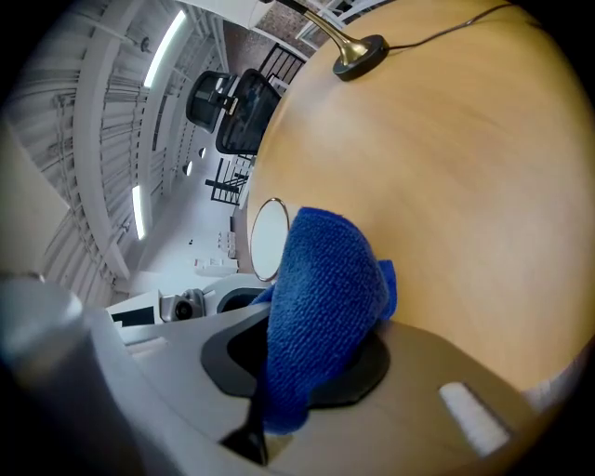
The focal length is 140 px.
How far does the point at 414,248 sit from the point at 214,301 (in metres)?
0.20

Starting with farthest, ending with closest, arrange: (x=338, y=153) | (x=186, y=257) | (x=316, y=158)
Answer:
(x=186, y=257) → (x=316, y=158) → (x=338, y=153)

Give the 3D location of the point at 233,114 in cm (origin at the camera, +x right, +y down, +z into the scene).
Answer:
(-34.1, -62.6, 57.0)

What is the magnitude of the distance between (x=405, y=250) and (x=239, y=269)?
146.29 inches

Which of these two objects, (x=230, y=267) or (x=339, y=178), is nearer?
(x=339, y=178)

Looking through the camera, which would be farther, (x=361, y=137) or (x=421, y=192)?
(x=361, y=137)

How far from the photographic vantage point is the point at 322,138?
0.771 feet

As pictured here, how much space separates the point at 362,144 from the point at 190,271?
407.6 cm

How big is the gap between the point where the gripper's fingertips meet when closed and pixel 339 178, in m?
0.17

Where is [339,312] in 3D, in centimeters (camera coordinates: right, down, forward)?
(2.1, 4.0, 6.4)

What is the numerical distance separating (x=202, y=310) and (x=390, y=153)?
26.0 cm

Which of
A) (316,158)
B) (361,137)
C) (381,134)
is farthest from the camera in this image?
(316,158)

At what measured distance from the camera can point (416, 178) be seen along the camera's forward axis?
0.11 meters

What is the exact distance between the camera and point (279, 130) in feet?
1.45

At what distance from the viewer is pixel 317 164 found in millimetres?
238

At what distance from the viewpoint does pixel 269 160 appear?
0.47 m

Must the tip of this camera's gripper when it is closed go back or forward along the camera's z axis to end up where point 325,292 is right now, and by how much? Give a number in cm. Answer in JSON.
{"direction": "back", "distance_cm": 3.9}

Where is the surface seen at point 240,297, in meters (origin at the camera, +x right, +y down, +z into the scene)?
(-0.062, 0.067, 0.135)

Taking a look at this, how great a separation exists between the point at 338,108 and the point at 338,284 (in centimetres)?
29.8

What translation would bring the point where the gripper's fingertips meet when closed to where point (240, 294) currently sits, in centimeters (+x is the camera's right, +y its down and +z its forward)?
(-5.4, 1.1, 2.9)

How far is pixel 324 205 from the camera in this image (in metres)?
0.21

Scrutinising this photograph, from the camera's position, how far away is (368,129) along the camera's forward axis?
0.15m

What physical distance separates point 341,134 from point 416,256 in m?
0.21

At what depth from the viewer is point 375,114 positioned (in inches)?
5.72

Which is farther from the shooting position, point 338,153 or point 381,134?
point 338,153

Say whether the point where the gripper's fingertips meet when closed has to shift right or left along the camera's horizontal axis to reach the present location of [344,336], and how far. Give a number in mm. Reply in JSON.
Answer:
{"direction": "right", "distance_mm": 30}

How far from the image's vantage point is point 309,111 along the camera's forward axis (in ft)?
0.95
